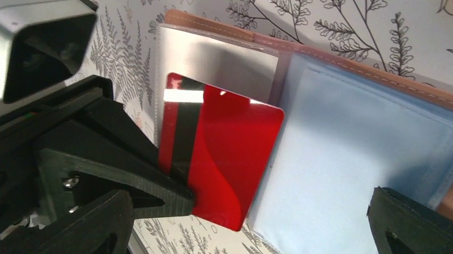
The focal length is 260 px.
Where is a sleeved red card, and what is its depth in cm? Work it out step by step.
Location: (220, 126)
Opposite edges: (160, 137), (263, 171)
Span in pixels = √((263 − 160)² + (171 − 137)²) = 108 px
Actual span ≈ 5.4 cm
Distance from the camera = focal length × actual span ÷ span in pixels = 260 × 5.4 ÷ 108 = 13.0 cm
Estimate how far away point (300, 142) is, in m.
0.115
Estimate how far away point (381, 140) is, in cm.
9.2
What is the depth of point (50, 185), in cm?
13.3
